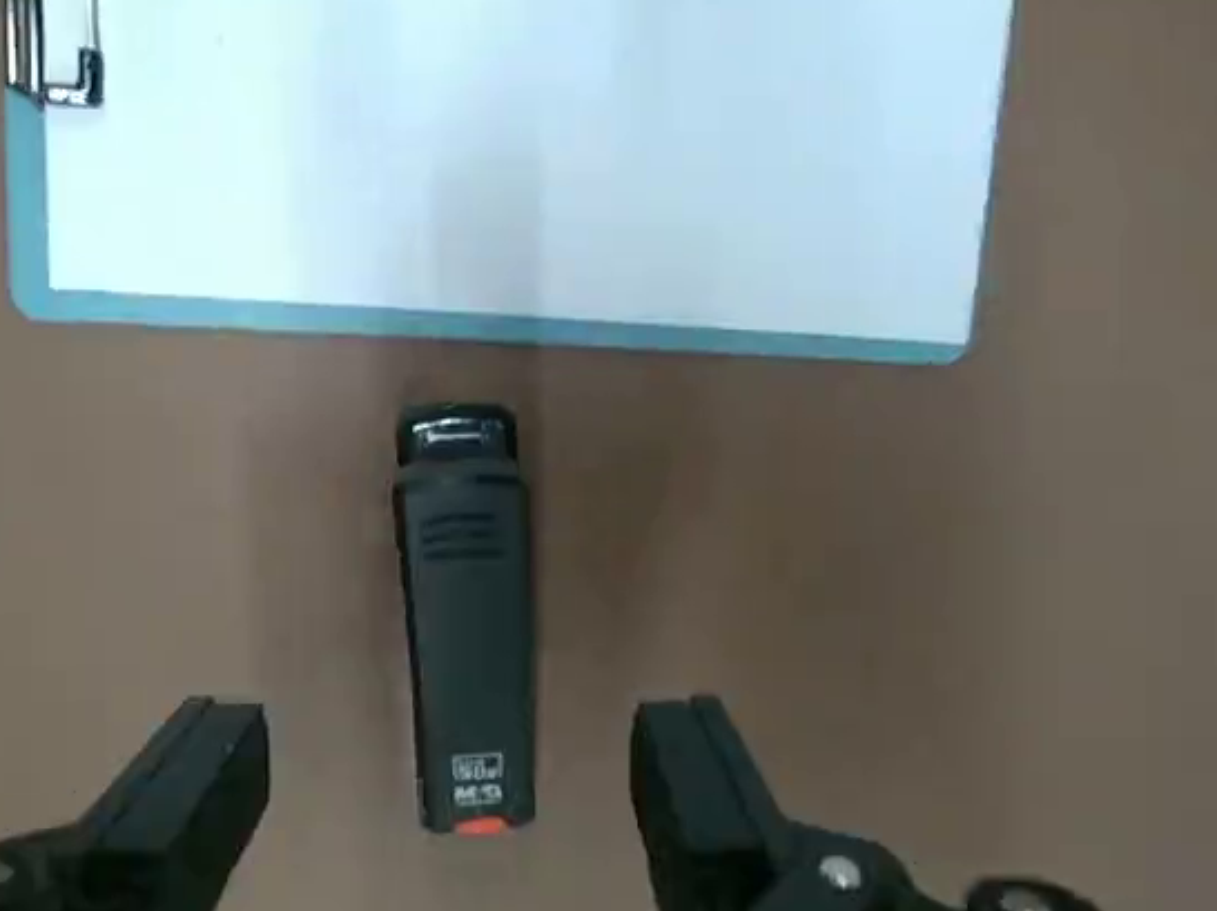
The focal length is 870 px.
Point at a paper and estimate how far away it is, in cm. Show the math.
Location: (515, 103)
Endpoints: (5, 132), (995, 132)
Size in the image = 995 − 5 = 990 px
Real size ≈ 31.1 cm
Depth = focal length × real size ÷ size in the image = 870 × 31.1 ÷ 990 = 27.3 cm
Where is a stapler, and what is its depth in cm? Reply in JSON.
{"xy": [462, 615], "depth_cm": 21.3}
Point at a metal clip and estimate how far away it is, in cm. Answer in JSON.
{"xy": [50, 3], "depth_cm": 24.9}
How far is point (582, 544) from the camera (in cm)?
29.2
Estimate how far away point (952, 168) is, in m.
0.281
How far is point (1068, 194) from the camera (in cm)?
28.6
